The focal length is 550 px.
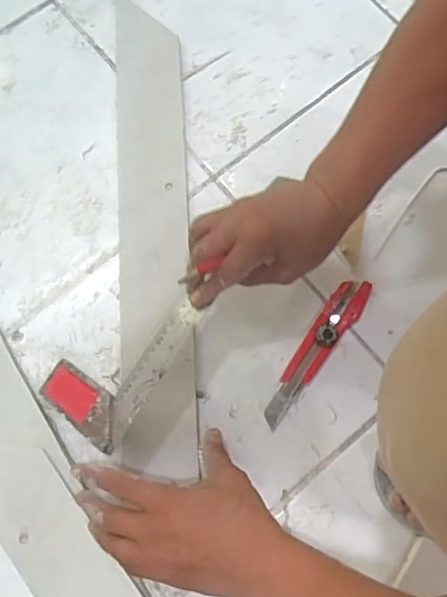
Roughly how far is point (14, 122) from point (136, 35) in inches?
6.68

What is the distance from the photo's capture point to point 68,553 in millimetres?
464

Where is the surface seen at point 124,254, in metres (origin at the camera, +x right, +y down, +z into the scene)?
(-0.102, -0.046, 0.564)

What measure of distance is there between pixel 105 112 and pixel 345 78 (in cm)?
27.4

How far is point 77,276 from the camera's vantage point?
557 mm

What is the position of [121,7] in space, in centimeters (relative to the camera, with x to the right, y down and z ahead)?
(-11.8, -33.4, 62.9)

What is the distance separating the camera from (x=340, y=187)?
428 mm

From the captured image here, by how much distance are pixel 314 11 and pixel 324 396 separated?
1.464ft

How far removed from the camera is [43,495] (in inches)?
18.63

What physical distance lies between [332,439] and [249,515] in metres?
0.155

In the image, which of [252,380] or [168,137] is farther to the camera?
[168,137]

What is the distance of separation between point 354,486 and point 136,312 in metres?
0.269

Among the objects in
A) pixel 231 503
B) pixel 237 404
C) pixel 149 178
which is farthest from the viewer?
pixel 149 178

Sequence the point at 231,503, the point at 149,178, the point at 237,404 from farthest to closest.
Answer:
the point at 149,178 > the point at 237,404 > the point at 231,503

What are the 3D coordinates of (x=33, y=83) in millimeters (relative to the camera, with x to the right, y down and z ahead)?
(-212, -240, 605)

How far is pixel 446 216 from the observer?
59.6 centimetres

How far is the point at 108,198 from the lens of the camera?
58.2 centimetres

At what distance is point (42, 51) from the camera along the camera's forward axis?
61.7 centimetres

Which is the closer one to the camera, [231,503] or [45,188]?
[231,503]

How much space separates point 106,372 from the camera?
20.95 inches

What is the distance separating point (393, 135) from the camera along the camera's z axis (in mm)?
402

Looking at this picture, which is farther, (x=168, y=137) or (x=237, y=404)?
(x=168, y=137)

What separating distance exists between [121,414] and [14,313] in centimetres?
17.3
